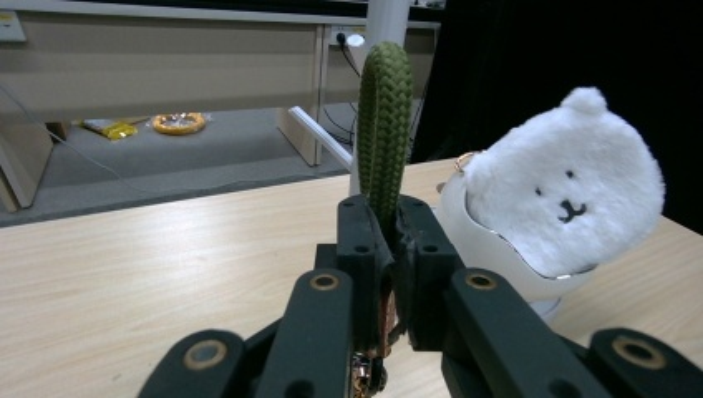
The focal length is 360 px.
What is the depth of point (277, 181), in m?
1.68
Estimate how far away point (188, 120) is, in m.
2.04
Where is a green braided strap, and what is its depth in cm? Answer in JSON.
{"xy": [387, 77], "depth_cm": 8.4}
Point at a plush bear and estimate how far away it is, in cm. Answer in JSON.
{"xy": [564, 183], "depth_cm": 27.1}
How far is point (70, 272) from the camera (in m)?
0.30
